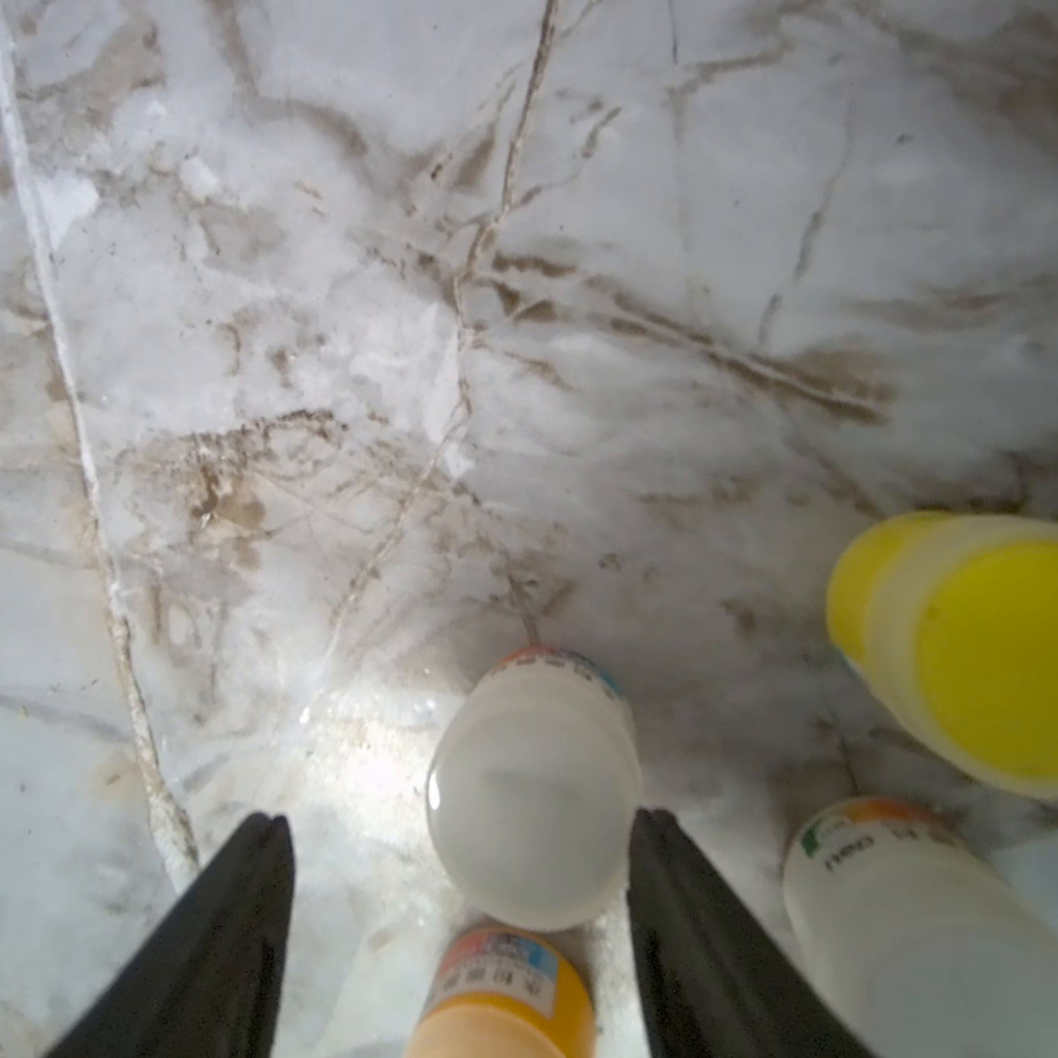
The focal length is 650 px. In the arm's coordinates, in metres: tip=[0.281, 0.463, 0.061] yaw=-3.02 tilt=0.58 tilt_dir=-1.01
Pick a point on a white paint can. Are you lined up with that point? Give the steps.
White paint can: at (536, 801)
Where the gripper would land: (479, 815)
Error right in the picture ≈ 0.009 m
Error up in the picture ≈ 0.003 m
Picture right, in the arm's axes = (cos(yaw), sin(yaw)) = (cos(-3.02), sin(-3.02)) = (-0.993, -0.121)
Picture up, in the arm's axes = (-sin(yaw), cos(yaw)) = (0.121, -0.993)
Move = error right × picture right + error up × picture up = 0.009 × (-0.993, -0.121) + 0.003 × (0.121, -0.993) = (-0.009, -0.004) m
Goal = tip + move = (0.281, 0.463) + (-0.009, -0.004) = (0.272, 0.459) m
Length of the move = √((-0.009)² + (-0.004)²) = 0.010 m
Lined up (within 0.02 m)? 0.010 < 0.02, so yes
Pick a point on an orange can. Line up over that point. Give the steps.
Orange can: at (508, 993)
Where the gripper would land: (479, 815)
Error right in the picture ≈ 0.003 m
Error up in the picture ≈ -0.035 m
Picture right, in the arm's axes = (cos(yaw), sin(yaw)) = (cos(-3.02), sin(-3.02)) = (-0.993, -0.121)
Picture up, in the arm's axes = (-sin(yaw), cos(yaw)) = (0.121, -0.993)
Move = error right × picture right + error up × picture up = 0.003 × (-0.993, -0.121) + (-0.035) × (0.121, -0.993) = (-0.007, 0.034) m
Goal = tip + move = (0.281, 0.463) + (-0.007, 0.034) = (0.274, 0.497) m
Length of the move = √((-0.007)² + 0.034²) = 0.035 m
Lined up before moving (within 0.02 m)? 0.035 ≥ 0.02, so no
